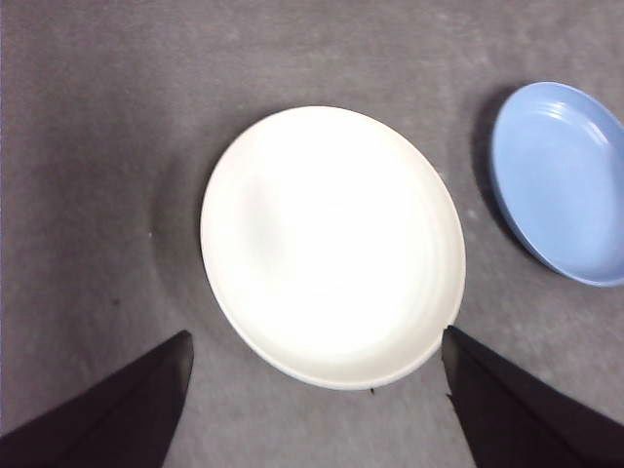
1. Give the depth of the spot at (244,107) relative to the camera. Use inches. No need to be exact.
approximately 13 inches
2. Depth of the spot at (473,210) from the viewer in inches? No need to be exact.
approximately 16 inches
3. Which one is deeper in the image, the spot at (349,234) or the spot at (201,236)?
the spot at (349,234)
4. What is the distance between the camera and the spot at (43,433) in inches? No need to be exact.
approximately 3 inches
5. At what distance from the camera does the spot at (178,150) appear in inches? No need to be exact.
approximately 12 inches
6. Camera distance of the spot at (398,235) in inches? No need to be exact.
approximately 14 inches
